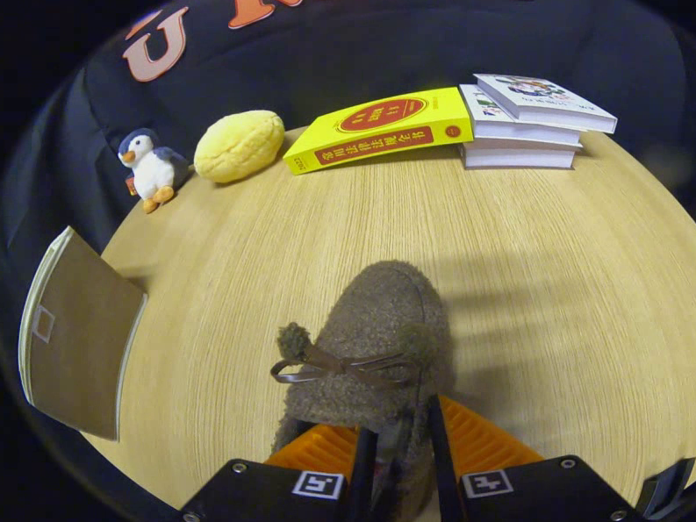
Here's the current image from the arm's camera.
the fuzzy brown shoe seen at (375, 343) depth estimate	138 millimetres.
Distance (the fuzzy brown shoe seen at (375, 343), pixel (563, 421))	146 millimetres.
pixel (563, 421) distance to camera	121 millimetres.
